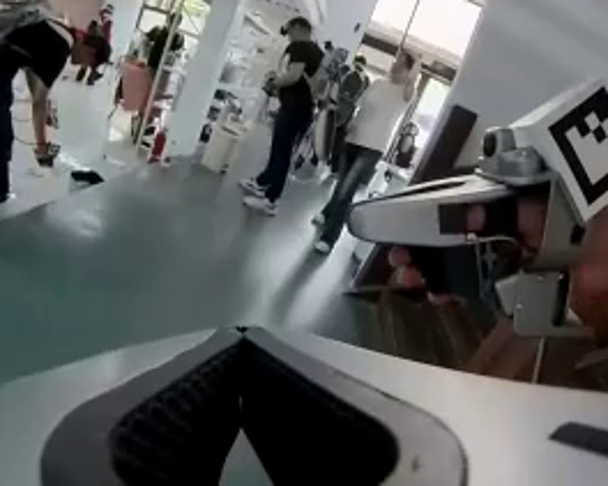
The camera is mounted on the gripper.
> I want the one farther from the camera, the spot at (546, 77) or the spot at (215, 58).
The spot at (215, 58).
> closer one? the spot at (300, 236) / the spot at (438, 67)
The spot at (300, 236).
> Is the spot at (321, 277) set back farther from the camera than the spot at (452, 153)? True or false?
True.
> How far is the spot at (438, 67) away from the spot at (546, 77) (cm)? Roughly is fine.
Roughly 645 cm.
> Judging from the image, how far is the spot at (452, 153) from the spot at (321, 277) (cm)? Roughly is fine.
Roughly 112 cm.
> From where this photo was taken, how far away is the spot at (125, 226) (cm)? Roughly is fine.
Roughly 181 cm.
